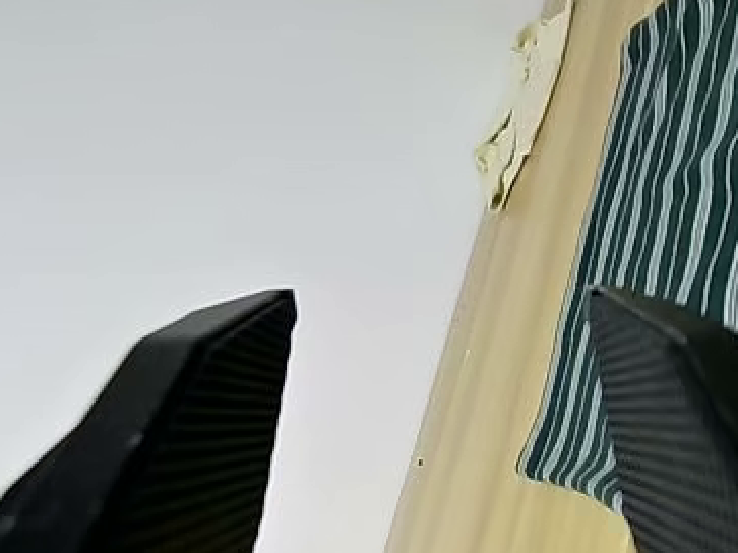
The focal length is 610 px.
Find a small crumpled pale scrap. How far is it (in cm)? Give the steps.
Location: (519, 100)
Edge pixels: (486, 197), (554, 14)
Span in the image = √((554 - 486)² + (197 - 14)²) = 195 px
Real span ≈ 21.7 cm
Distance from the camera = focal length · real span / span in the image = 610 · 21.7 / 195 = 67.9 cm
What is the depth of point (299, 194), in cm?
71.2
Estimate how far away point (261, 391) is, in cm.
8.5
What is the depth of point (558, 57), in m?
0.630
